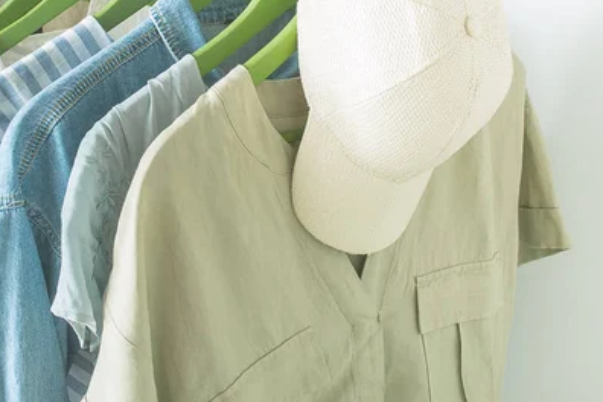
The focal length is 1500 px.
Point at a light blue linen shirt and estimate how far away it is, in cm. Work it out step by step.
Location: (110, 192)
Edges: (61, 317), (186, 55)
Apparent size = √((186 − 61)² + (317 − 55)²) = 290 px
Actual size ≈ 23.8 cm
Depth = focal length × actual size / apparent size = 1500 × 23.8 / 290 = 123.1 cm
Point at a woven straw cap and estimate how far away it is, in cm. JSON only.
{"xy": [390, 75], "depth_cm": 119.5}
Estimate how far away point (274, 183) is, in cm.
127.6
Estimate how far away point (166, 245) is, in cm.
120.8
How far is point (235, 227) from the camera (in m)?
1.233
